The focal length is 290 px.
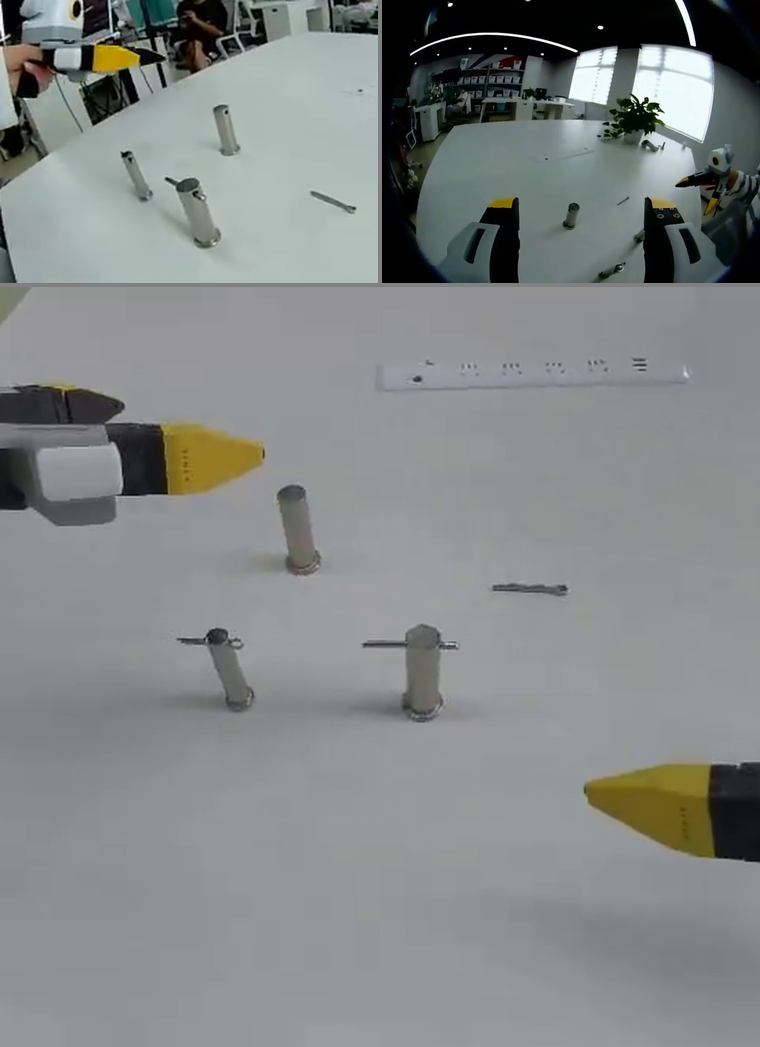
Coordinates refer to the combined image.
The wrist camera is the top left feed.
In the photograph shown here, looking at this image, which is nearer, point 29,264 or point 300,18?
point 29,264

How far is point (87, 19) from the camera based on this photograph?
0.81m

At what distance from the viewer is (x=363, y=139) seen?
320mm

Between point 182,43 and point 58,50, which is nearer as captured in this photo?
point 58,50

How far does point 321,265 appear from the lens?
0.634ft

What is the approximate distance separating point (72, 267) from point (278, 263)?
21.0 centimetres

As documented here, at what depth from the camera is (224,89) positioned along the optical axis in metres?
0.63

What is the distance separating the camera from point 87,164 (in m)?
0.48

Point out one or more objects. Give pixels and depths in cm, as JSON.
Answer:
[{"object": "loose cotter pin", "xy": [335, 202], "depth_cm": 24.6}, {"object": "back pin", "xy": [225, 129], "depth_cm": 36.5}]

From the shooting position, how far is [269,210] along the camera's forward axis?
26.7 centimetres

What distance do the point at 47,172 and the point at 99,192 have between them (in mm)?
198

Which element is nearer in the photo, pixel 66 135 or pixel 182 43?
pixel 66 135

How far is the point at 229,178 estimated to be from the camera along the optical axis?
33.3cm

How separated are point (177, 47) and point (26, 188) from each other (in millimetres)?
2083

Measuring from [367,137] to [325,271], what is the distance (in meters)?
0.21

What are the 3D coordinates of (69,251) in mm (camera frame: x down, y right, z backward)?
(120, -140, -297)

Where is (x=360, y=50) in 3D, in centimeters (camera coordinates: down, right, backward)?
(-26.9, 46.8, -69.1)

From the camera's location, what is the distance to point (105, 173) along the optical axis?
17.23 inches
